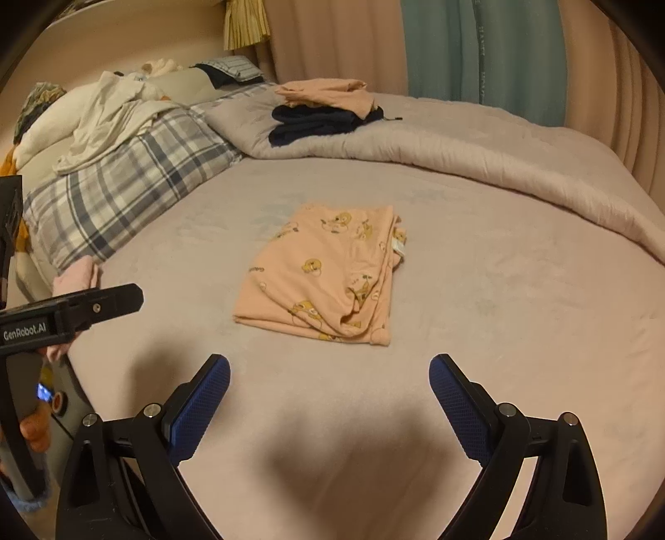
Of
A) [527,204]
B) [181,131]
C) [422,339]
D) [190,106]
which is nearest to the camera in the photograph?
[422,339]

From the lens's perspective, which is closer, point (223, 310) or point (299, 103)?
point (223, 310)

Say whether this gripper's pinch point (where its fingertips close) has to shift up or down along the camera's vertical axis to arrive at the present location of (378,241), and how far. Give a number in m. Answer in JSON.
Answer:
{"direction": "up", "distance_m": 0.086}

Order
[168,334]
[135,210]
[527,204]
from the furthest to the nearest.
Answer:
1. [135,210]
2. [527,204]
3. [168,334]

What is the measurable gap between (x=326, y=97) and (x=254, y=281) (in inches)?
21.82

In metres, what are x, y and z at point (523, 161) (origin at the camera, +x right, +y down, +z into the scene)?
(0.426, -0.272, 0.398)

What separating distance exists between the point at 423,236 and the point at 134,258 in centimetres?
58.0

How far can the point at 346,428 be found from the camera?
0.636 feet

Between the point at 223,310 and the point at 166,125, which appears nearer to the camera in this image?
the point at 223,310

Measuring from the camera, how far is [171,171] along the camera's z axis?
0.56 meters

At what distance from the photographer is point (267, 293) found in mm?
279

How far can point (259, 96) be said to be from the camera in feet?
2.50

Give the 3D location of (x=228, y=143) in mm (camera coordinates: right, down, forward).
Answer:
(-349, -484, 733)

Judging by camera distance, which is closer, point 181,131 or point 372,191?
point 372,191

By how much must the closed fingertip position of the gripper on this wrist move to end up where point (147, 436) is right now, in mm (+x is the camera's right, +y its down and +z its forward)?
(-55, 8, -79)

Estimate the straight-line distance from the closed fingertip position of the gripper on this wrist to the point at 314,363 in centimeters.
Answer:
12.4

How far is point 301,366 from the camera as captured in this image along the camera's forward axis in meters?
0.24

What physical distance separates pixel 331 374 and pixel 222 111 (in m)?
0.88

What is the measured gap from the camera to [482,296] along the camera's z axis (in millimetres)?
267

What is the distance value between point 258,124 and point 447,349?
83.6 cm

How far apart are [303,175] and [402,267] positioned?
0.39m

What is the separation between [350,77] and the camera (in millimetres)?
1037

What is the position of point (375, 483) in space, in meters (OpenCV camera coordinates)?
(0.035, 0.158, 0.156)

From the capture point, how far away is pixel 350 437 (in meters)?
0.19

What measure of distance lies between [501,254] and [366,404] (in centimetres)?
28.2

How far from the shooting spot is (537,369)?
192 millimetres

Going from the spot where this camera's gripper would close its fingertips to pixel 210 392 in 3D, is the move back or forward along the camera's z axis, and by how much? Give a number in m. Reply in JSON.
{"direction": "back", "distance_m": 0.041}
